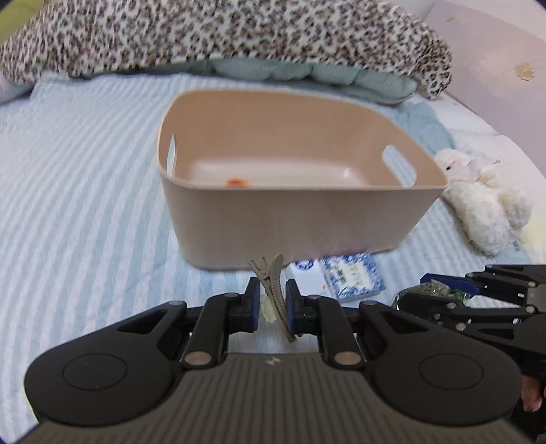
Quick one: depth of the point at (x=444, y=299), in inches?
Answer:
5.8 inches
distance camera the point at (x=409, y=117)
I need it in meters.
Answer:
0.696 meters
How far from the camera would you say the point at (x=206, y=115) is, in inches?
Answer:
12.1 inches
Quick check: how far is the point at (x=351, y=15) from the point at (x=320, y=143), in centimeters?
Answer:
49.1 centimeters
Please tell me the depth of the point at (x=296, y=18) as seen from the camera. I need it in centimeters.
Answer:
50.2 centimeters
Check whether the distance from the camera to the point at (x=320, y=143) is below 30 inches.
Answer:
yes
